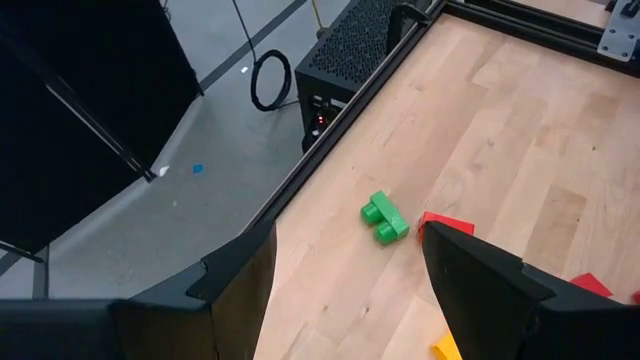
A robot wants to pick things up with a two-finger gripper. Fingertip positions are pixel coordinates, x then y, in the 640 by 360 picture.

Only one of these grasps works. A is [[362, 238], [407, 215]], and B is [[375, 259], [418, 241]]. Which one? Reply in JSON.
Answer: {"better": "A", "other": "slips"}

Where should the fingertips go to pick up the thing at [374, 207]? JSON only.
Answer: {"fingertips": [[363, 196], [397, 251]]}

